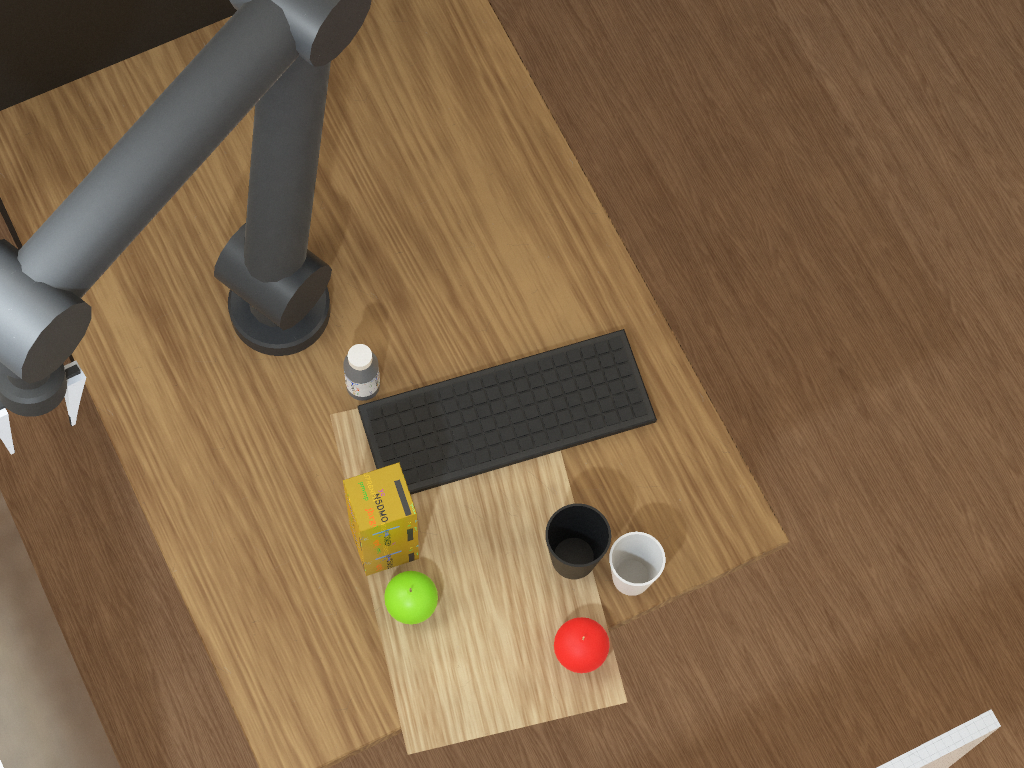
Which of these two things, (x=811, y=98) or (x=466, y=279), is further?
(x=811, y=98)

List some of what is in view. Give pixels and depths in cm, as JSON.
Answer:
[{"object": "keyboard", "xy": [509, 412], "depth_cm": 268.3}]

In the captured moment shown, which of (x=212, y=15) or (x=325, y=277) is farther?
(x=212, y=15)

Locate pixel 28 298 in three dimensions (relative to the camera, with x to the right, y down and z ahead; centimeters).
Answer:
(-46.8, -8.3, 204.9)

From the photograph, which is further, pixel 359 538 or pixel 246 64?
pixel 359 538

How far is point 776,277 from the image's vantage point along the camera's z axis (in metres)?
3.778

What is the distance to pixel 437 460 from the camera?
8.723 ft

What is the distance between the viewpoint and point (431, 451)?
266.3 centimetres

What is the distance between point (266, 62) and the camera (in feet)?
6.969

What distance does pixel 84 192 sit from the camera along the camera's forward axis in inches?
82.22

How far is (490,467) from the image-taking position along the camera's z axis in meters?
2.661

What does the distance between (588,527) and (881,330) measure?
1.304 m

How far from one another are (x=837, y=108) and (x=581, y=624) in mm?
1649

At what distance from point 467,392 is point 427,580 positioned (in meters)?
0.262

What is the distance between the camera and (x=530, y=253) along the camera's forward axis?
2780mm

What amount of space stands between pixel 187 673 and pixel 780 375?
1142mm

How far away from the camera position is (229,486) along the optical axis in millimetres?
2659

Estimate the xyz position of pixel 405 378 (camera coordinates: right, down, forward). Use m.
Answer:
(-0.137, -0.007, 2.715)
